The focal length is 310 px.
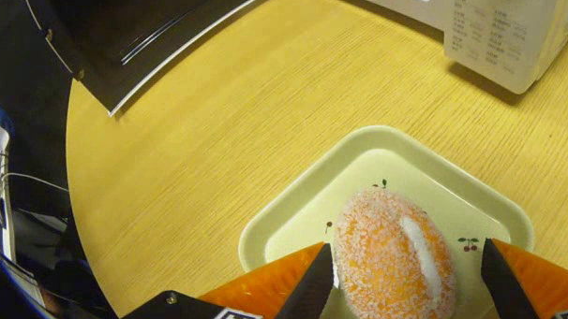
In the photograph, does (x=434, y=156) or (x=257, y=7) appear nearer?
(x=434, y=156)

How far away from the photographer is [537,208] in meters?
0.139

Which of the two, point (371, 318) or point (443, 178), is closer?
point (371, 318)

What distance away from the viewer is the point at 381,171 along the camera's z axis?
199 millimetres

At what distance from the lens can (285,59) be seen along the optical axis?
0.293m

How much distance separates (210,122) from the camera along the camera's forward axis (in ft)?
0.950

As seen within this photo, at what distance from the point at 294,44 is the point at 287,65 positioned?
0.037 m

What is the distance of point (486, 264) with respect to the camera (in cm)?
11.7

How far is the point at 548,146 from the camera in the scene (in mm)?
150

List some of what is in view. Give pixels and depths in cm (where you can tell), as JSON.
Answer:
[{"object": "round wooden table", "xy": [255, 99], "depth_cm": 28.0}, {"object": "pale green plate", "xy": [292, 221], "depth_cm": 20.9}, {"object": "sugar-dusted bun", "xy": [394, 279]}]

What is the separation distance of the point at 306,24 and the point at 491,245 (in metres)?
0.312

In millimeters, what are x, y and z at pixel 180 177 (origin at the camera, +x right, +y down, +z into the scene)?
(-100, 21, 272)

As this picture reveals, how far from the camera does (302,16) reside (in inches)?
12.94

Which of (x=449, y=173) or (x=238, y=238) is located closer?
(x=449, y=173)

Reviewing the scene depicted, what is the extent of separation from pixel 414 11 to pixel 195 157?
0.838 ft

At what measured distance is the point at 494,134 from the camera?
17.2 cm

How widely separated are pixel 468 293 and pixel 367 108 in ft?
0.556

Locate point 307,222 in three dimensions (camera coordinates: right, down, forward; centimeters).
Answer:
(1.4, 4.9, 20.4)
